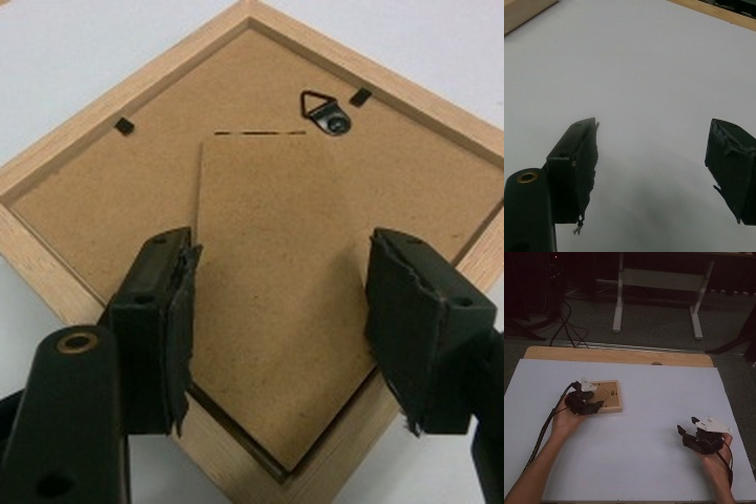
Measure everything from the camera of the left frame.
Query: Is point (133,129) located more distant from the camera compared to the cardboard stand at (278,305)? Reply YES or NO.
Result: YES
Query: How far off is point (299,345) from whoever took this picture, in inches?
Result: I'd say 3.6 in.
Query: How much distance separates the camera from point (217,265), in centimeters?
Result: I'd say 10.0 cm.
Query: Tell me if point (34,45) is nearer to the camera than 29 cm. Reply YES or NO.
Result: YES
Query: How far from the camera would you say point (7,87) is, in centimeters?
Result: Close to 18.6 cm.
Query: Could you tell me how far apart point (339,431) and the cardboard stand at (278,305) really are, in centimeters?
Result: About 2.7 cm.
